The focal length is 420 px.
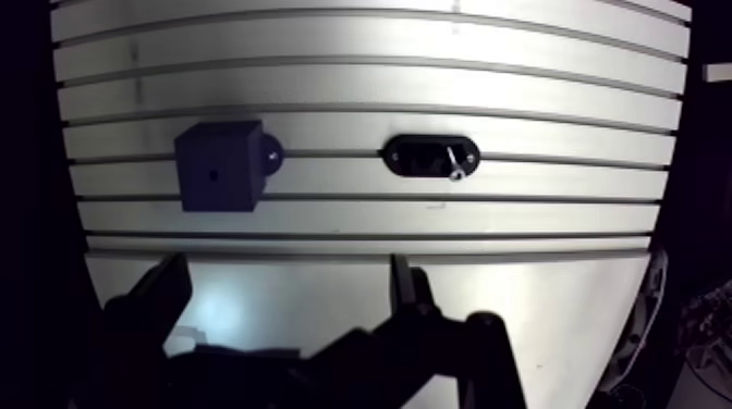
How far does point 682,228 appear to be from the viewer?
159.5 centimetres

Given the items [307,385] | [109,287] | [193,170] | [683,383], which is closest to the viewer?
[307,385]

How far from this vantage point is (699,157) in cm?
144.1

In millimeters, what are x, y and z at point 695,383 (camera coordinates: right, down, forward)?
(2060, 1036, 1805)

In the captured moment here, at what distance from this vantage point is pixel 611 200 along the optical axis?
18.84 inches

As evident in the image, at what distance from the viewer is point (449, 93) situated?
41.8cm

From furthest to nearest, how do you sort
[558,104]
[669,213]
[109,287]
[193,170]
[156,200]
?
[669,213] > [109,287] > [156,200] > [558,104] > [193,170]

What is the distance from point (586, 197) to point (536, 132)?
0.391 ft

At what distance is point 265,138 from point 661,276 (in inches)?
23.04

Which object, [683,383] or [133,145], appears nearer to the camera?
[133,145]

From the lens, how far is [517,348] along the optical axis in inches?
21.72

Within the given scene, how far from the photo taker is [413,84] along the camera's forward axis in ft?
1.356

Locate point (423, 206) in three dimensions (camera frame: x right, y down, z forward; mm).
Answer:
(69, -11, 471)

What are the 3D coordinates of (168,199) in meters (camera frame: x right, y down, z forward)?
(-0.231, -0.019, 0.461)

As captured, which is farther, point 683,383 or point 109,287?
point 683,383

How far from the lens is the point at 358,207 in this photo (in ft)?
1.542

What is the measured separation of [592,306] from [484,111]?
0.329 meters

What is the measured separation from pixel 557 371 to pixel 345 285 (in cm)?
37.6

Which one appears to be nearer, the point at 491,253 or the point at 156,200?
the point at 156,200

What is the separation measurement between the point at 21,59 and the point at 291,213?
1.304 ft

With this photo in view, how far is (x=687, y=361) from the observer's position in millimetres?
1629

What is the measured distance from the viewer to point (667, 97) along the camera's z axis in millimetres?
420

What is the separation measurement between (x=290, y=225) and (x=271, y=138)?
0.105 m
